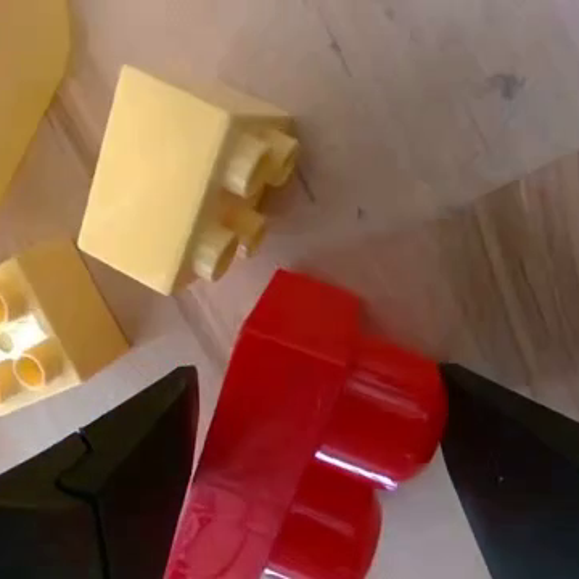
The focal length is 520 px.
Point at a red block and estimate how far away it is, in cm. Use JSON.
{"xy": [330, 412], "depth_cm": 8.8}
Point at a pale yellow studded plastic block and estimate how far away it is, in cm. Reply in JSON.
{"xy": [28, 324], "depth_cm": 11.5}
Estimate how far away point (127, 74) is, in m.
0.077
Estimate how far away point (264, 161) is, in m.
0.084
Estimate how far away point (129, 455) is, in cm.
6.7
